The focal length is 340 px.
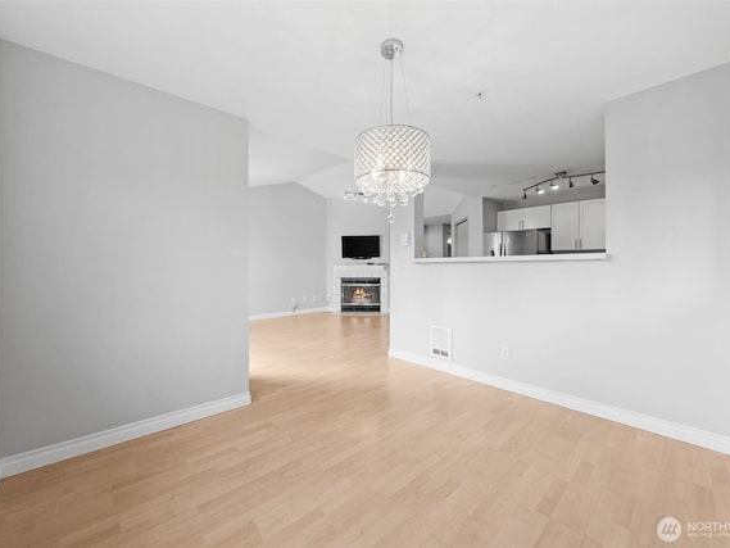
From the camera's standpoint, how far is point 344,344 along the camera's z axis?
5094 millimetres

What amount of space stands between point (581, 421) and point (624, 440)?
0.99 ft

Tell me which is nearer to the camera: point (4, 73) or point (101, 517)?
point (101, 517)

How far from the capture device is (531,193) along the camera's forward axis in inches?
237

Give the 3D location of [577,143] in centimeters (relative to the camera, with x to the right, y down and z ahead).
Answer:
(215, -132, 347)

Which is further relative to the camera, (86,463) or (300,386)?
(300,386)

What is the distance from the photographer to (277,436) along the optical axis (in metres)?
2.32

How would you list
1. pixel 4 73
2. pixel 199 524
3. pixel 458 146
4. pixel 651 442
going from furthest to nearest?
pixel 458 146, pixel 651 442, pixel 4 73, pixel 199 524

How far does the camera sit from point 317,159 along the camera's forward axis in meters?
5.29

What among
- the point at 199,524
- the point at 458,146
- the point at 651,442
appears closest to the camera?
the point at 199,524

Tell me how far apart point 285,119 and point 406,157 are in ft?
4.75

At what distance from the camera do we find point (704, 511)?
1.62 meters

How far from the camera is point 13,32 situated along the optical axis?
6.03 feet

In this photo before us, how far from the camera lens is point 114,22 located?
1776mm

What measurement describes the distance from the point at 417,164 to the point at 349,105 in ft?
3.33

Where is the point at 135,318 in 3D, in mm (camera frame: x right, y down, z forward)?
(-1571, 306, 2343)

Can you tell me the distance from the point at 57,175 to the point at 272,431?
210 cm

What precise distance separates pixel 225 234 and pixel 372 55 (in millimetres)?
1685

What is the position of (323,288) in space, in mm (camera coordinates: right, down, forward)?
(-1058, 361, 8834)

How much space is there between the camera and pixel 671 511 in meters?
1.62

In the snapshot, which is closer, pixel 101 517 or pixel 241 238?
pixel 101 517

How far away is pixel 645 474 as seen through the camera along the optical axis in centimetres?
191

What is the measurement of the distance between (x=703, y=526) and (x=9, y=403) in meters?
3.53
